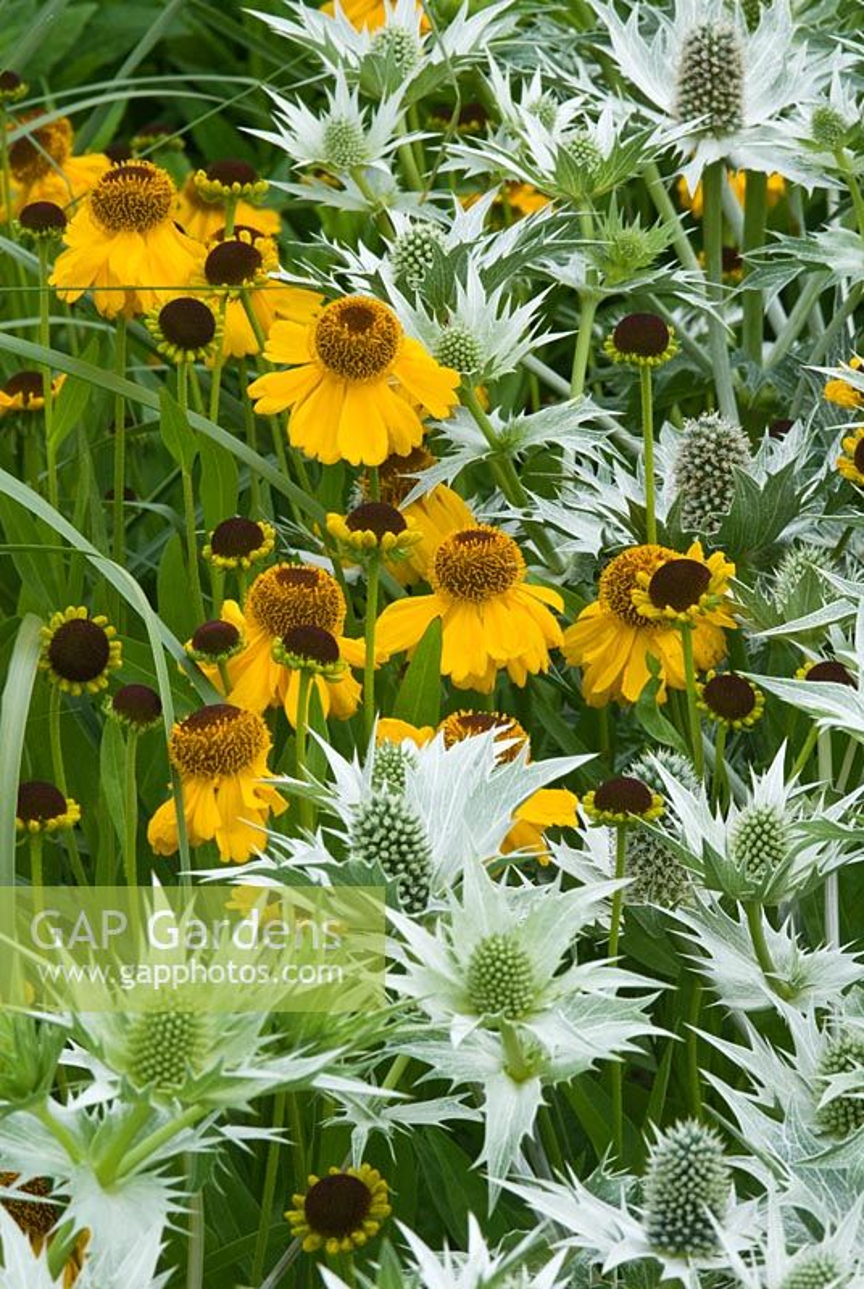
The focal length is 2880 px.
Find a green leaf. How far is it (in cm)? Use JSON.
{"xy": [423, 680], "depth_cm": 90.0}
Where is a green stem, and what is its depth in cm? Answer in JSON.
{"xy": [614, 954], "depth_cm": 81.8}
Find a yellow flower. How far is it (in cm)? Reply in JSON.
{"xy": [353, 384], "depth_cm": 96.6}
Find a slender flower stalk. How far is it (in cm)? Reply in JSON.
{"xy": [716, 284], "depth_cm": 104.9}
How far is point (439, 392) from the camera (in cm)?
95.1
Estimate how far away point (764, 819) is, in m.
0.81
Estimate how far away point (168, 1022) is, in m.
0.70
